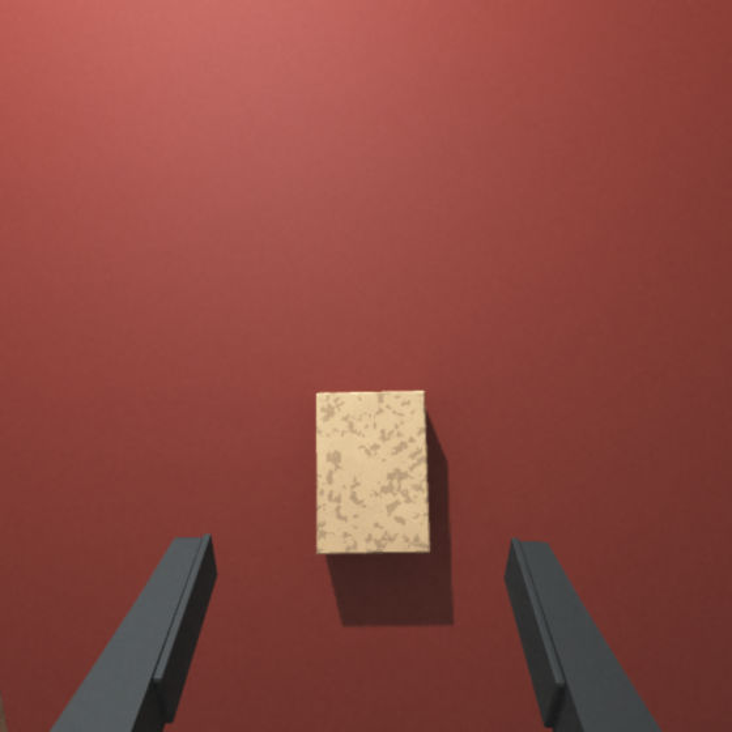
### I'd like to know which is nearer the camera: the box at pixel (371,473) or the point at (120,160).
box at pixel (371,473)

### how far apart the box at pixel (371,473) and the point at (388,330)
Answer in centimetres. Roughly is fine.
8

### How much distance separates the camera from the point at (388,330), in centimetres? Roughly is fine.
29

